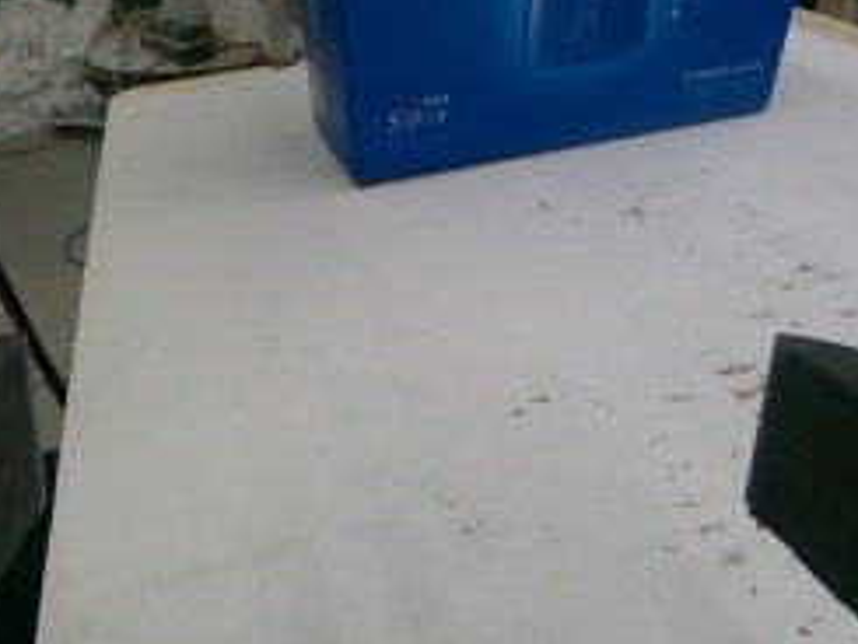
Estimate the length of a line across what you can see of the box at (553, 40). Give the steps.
Real size ≈ 25.5 cm
Endpoints: (306, 40), (782, 40)
Apparent size = 782 − 306 = 476 px
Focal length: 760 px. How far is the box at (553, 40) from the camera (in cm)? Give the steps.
Distance from the camera = focal length × real size ÷ apparent size = 760 × 25.5 ÷ 476 = 40.7 cm
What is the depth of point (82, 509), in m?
0.24
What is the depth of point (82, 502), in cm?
24.0
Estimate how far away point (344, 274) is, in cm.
33.4
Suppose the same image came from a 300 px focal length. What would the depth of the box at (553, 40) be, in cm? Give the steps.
Distance from the camera = focal length × real size ÷ apparent size = 300 × 25.5 ÷ 476 = 16.1 cm
